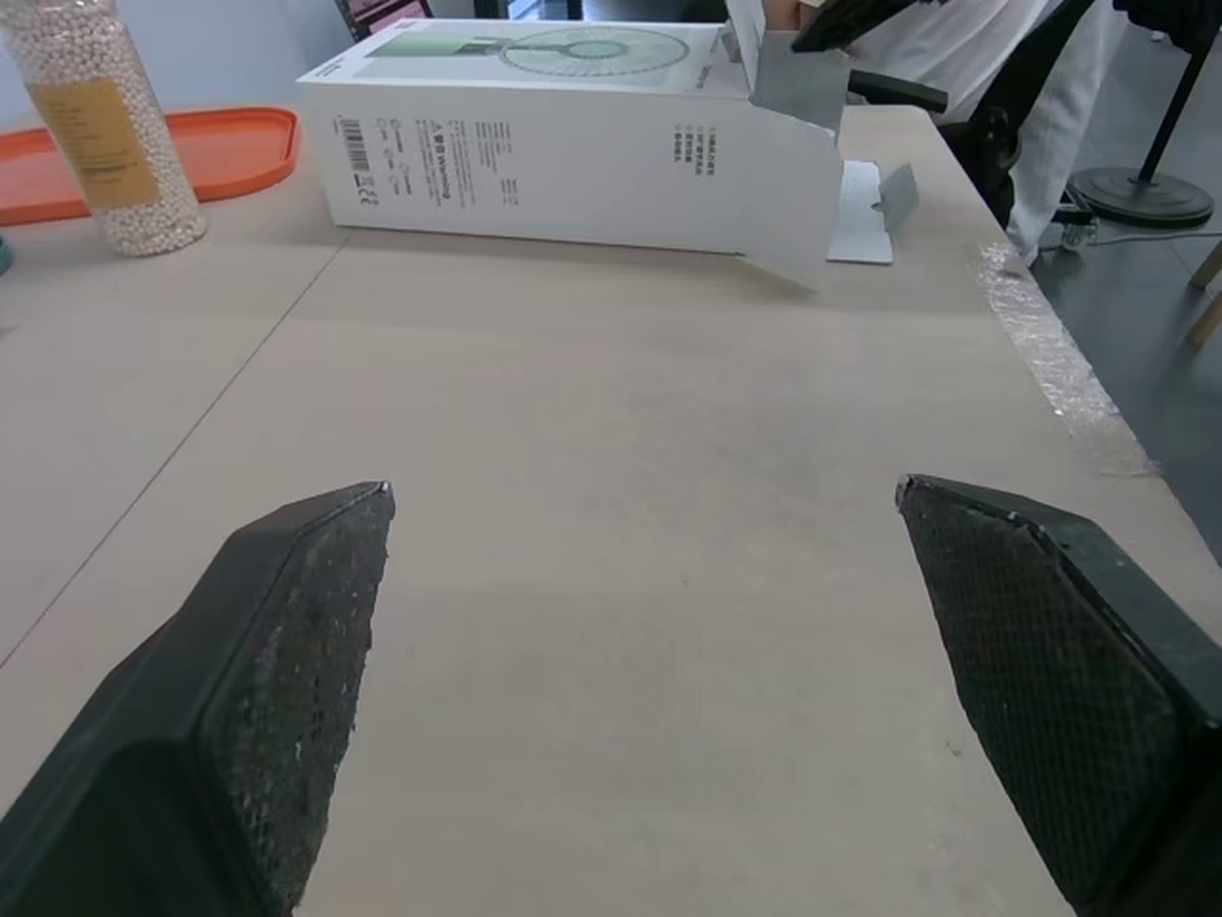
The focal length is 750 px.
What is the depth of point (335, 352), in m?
0.36
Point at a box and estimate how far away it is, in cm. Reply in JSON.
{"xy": [569, 132], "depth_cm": 40.0}
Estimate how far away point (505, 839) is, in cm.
18.5
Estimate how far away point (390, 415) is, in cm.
32.0
